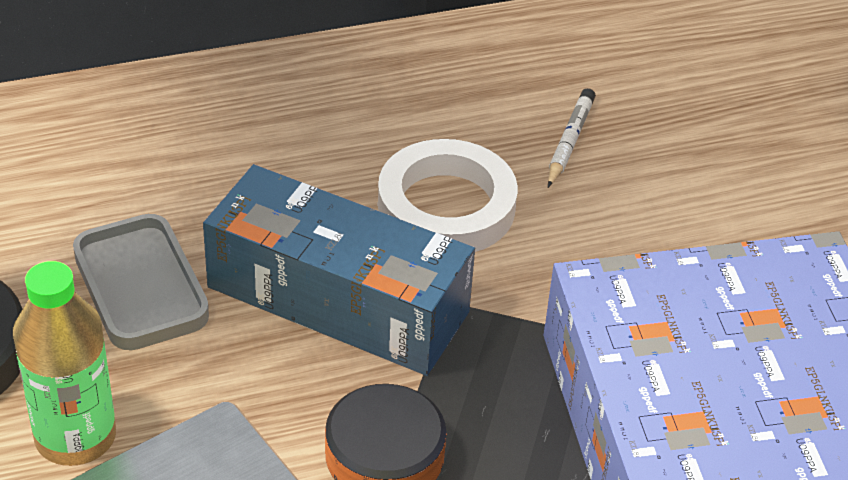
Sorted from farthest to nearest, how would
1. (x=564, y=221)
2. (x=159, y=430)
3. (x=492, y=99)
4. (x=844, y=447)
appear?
(x=492, y=99) → (x=564, y=221) → (x=159, y=430) → (x=844, y=447)

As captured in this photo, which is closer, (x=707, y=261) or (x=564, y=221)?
(x=707, y=261)

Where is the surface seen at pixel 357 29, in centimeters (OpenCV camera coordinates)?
(-6.2, -19.5, 153.4)

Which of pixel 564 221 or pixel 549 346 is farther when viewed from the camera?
pixel 564 221

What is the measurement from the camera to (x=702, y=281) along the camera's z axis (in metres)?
1.208

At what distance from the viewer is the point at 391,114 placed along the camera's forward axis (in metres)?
1.450

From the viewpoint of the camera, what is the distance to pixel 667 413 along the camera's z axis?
1118 mm

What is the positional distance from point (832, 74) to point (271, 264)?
588mm

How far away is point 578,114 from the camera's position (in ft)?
4.727

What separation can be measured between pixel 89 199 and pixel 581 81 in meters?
0.452

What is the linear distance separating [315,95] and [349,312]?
29.9cm

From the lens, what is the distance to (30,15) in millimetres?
2746

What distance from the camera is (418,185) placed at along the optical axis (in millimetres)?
1387

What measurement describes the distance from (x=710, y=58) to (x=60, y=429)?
2.328 ft

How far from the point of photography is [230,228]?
1237mm

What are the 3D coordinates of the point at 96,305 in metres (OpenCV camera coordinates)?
(-0.251, 0.050, 1.266)

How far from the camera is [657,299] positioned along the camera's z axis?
119.3cm

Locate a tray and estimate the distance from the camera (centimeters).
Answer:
(140, 281), 129.1 centimeters
